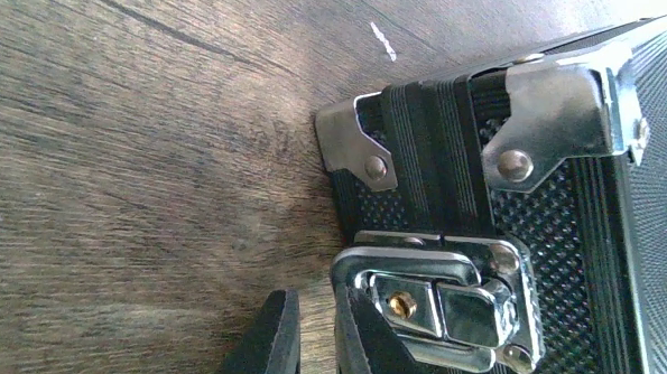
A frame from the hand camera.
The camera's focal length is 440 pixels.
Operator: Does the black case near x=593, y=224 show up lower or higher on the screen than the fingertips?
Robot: Higher
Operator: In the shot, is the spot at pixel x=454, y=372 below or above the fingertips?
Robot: Below
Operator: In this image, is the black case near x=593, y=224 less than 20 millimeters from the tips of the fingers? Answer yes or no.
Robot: No
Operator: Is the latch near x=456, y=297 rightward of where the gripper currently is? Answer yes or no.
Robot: Yes
